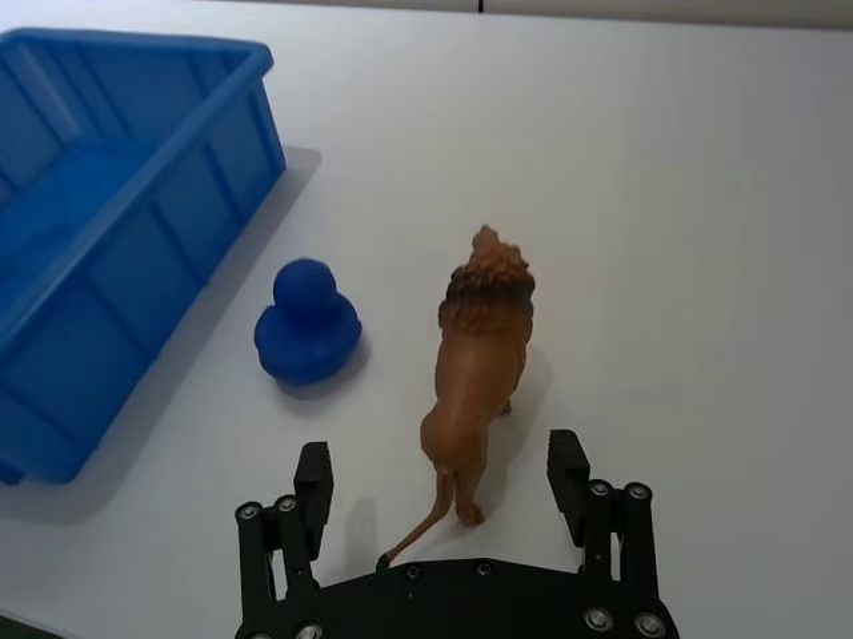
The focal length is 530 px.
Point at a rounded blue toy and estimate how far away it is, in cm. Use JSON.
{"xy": [307, 336], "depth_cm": 22.0}
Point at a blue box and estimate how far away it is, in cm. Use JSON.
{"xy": [140, 147], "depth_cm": 35.6}
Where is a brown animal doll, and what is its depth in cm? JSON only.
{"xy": [487, 306], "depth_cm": 17.6}
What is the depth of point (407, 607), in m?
0.102
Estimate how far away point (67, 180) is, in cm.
33.7
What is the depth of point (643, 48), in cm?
40.6
